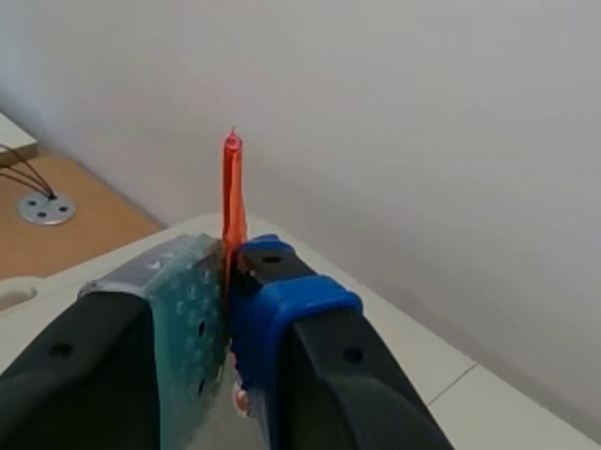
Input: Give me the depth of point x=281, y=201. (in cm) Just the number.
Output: 88.5
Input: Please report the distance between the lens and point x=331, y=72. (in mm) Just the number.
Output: 772
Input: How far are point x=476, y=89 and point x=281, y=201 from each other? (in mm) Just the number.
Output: 292
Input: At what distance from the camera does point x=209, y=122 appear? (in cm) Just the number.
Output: 91.7
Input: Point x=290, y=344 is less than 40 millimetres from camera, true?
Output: nope
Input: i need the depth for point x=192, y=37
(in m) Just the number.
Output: 0.887
